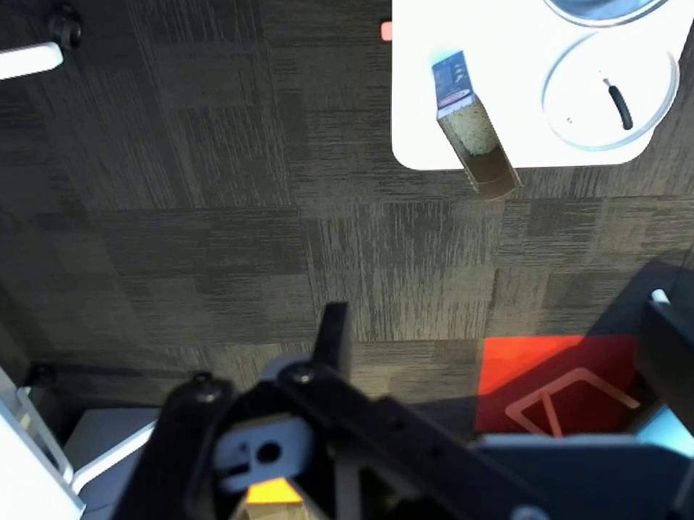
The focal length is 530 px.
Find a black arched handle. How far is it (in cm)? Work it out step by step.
Location: (611, 89)
Endpoints: (612, 85), (630, 128)
Apparent size = √((630 - 612)² + (128 - 85)²) = 47 px
Physical size ≈ 5.4 cm
Depth = focal length × physical size / apparent size = 530 × 5.4 / 47 = 60.9 cm
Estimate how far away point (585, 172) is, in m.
1.471
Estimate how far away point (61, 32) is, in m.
1.163
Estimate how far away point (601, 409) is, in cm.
216.2
